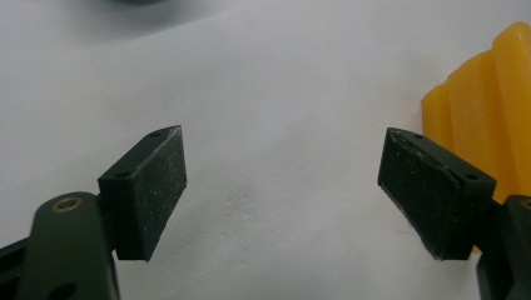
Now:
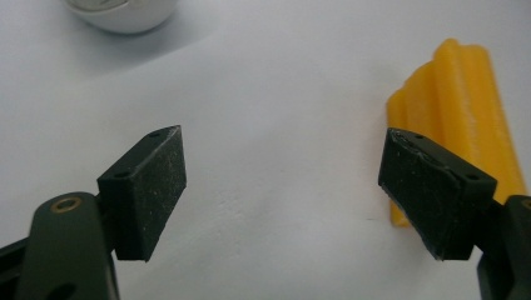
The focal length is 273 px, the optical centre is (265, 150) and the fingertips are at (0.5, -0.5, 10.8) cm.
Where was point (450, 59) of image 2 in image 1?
[519, 46]
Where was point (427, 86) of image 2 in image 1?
[483, 80]
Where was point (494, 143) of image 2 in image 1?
out of view
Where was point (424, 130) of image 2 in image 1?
[478, 131]
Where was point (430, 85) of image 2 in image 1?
[487, 78]
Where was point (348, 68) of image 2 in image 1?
[380, 58]
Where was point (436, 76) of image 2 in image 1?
[497, 67]
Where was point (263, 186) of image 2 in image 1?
[277, 185]
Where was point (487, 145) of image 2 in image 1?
out of view
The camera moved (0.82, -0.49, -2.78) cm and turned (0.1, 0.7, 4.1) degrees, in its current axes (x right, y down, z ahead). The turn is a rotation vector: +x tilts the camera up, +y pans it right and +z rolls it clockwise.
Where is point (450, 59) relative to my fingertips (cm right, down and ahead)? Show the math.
In image 1: (519, 46)
Lens distortion: small
With the camera's turn undone = (519, 46) rotated by (-0.1, -0.7, -4.1) degrees = (505, 30)
Shift in x = 505 - 450 = 55 px
Pixels from centre = 505 - 265 = 240 px
Depth = (focal length * move right - pixels from centre * move ahead) / shift = (273 * 0.82 - 240 * (-2.78)) / 55 = (223.86 - (-667.2)) / 55 = 891.06 / 55 = 16.2 cm
Right of the camera ~ 11.1 cm
Down from the camera ~ -5.5 cm
Offset = (right, down, depth) - fingertips = (11.1, -5.5, 16.2) - (0.5, -0.5, 10.8) = (10.6, -5.0, 5.4) cm
Would the fingertips close on that exact spot? no
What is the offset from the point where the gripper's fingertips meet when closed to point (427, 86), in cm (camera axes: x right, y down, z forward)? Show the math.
In image 1: (483, 80)
Lens distortion: small
With the camera's turn undone = (483, 80) rotated by (-0.1, -0.7, -4.1) degrees = (472, 66)
Shift in x = 472 - 427 = 45 px
Pixels from centre = 472 - 265 = 207 px
Depth = (focal length * move right - pixels from centre * move ahead) / shift = (273 * 0.82 - 207 * (-2.78)) / 45 = (223.86 - (-575.46)) / 45 = 799.32 / 45 = 17.8 cm
Right of the camera = (x - centre x) * depth / focal length = (427 - 265) * 17.8 / 273 = 10.6 cm
Down from the camera = (y - centre y) * depth / focal length = (86 - 150) * 17.8 / 273 = -4.2 cm
Offset = (right, down, depth) - fingertips = (10.6, -4.2, 17.8) - (0.5, -0.5, 10.8) = (10.1, -3.7, 7.0) cm
Would the fingertips close on that exact spot? no
